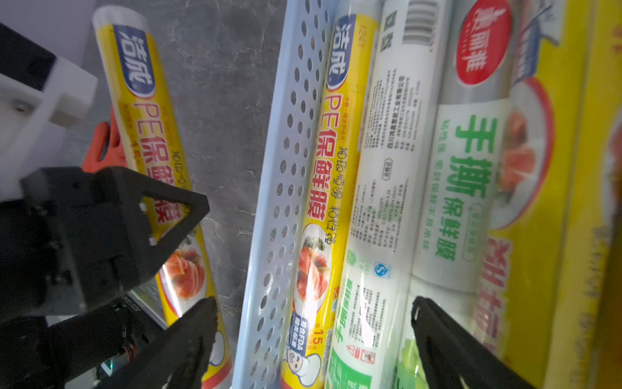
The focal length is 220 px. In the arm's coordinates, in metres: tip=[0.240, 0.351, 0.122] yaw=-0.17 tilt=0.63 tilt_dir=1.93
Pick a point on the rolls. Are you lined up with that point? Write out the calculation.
Rolls: pixel (384, 202)
Going straight down, the gripper lands at: (349, 275)
Error right in the picture ≈ 0.023 m
Error up in the picture ≈ 0.048 m
Picture right, in the arm's axes = (cos(yaw), sin(yaw)) = (cos(-0.17), sin(-0.17)) = (0.986, -0.169)
Picture up, in the arm's axes = (-sin(yaw), cos(yaw)) = (0.169, 0.986)
Move = error right · picture right + error up · picture up = 0.023 · (0.986, -0.169) + 0.048 · (0.169, 0.986) = (0.031, 0.043) m
New position = tip + move = (0.240, 0.351) + (0.031, 0.043) = (0.271, 0.394) m
Length of the move = √(0.031² + 0.043²) = 0.053 m
Lined up (within 0.02 m)? 0.053 ≥ 0.02, so no
